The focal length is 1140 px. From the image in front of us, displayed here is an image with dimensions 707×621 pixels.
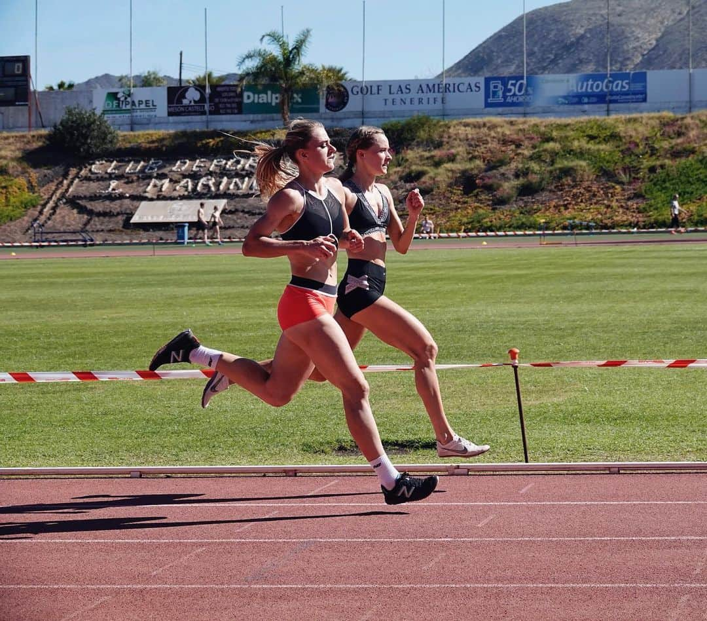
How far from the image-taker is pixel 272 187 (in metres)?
7.04

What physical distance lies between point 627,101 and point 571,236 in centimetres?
2290

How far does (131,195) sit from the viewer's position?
73625mm

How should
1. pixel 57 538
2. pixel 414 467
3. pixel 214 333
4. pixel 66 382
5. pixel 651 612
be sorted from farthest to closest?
1. pixel 214 333
2. pixel 66 382
3. pixel 414 467
4. pixel 57 538
5. pixel 651 612

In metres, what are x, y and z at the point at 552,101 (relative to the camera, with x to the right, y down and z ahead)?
(13.60, -14.23, 77.81)

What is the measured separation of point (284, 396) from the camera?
714 centimetres

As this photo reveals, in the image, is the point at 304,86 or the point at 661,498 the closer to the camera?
the point at 661,498

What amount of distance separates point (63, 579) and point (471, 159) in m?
70.6

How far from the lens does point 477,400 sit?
11.4 meters

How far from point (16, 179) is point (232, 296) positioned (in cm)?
5771

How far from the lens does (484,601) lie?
5027 mm

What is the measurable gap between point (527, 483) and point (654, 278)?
66.7 feet

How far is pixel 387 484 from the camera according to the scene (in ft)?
21.9

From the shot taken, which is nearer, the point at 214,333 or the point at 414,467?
the point at 414,467

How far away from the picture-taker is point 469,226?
213 ft

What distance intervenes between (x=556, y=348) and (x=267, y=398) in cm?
850

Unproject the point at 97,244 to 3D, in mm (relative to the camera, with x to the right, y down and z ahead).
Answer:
(-14097, -3628, 62875)

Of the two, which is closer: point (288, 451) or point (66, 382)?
point (288, 451)

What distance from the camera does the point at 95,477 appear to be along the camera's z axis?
8172mm

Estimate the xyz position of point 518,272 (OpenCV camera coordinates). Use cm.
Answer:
(447, -102, 3083)

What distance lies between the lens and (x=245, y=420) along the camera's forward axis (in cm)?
1056

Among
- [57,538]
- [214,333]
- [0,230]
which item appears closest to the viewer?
[57,538]

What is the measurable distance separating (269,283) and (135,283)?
364 centimetres
